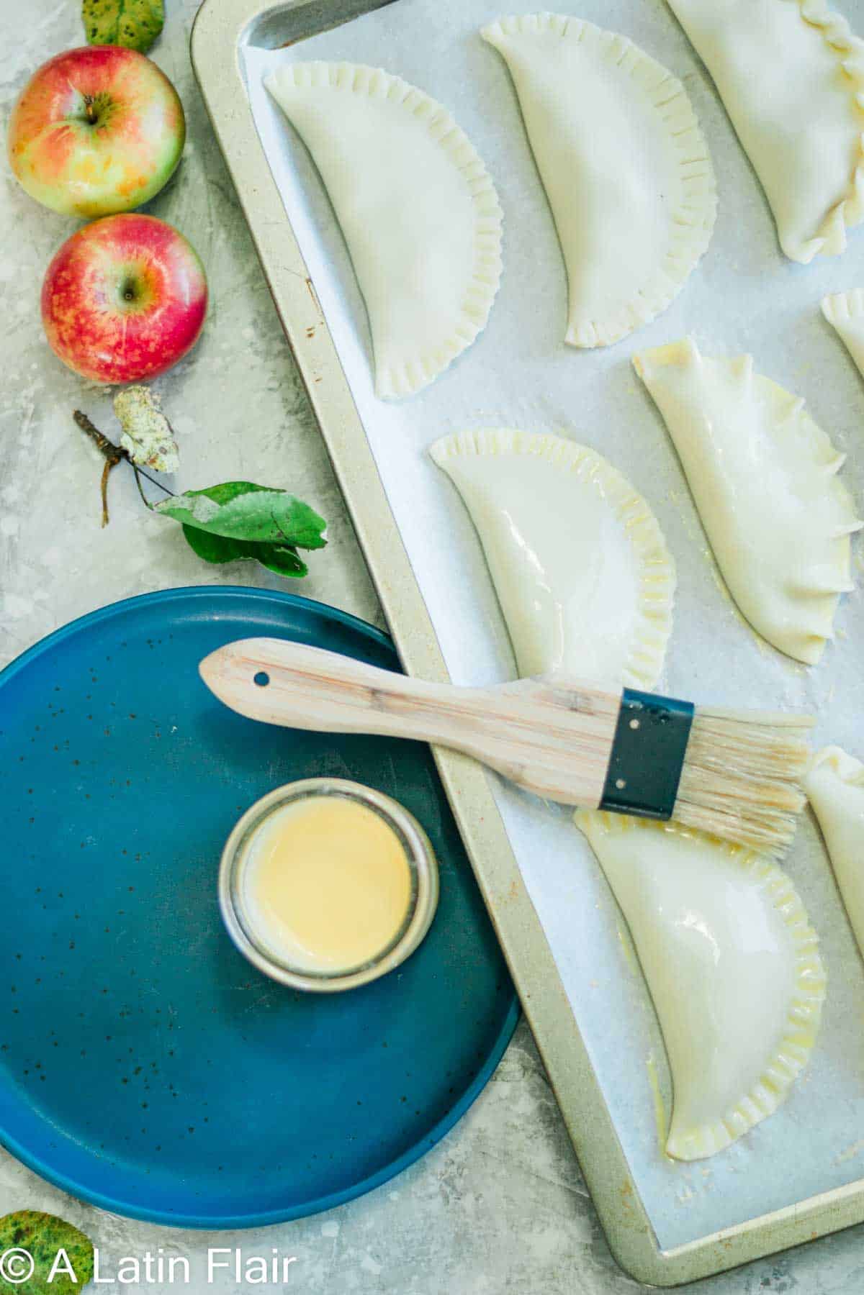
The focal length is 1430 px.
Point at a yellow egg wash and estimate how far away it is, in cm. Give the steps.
Position in the image: (327, 883)
Opposite edges: (315, 796), (337, 971)
Size in pixels = √((337 − 315)² + (971 − 796)²) = 176 px
True size ≈ 6.8 cm
Distance from the camera = focal length × true size / size in pixels = 1430 × 6.8 / 176 = 55.2 cm
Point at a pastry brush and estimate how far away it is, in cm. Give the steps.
Position in the image: (547, 737)
Opposite edges: (205, 665), (801, 794)
Size in pixels = √((801 − 205)² + (794 − 665)²) = 610 px
True size ≈ 22.6 cm
Distance from the camera = focal length × true size / size in pixels = 1430 × 22.6 / 610 = 53.0 cm
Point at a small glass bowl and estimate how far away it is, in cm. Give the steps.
Position in the image: (416, 900)
Opposite edges: (219, 898), (437, 877)
Size in pixels = √((437 − 219)² + (898 − 877)²) = 219 px
True size ≈ 8.2 cm
Distance from the camera = focal length × true size / size in pixels = 1430 × 8.2 / 219 = 53.5 cm
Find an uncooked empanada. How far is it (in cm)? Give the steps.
Position in the image: (716, 971)
Opposite edges: (671, 824), (759, 1119)
Size in pixels = √((759 − 671)² + (1119 − 824)²) = 308 px
True size ≈ 11.6 cm
Distance from the camera = focal length × true size / size in pixels = 1430 × 11.6 / 308 = 53.9 cm
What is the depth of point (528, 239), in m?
0.585
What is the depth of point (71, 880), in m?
0.570
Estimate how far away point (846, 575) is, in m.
0.557
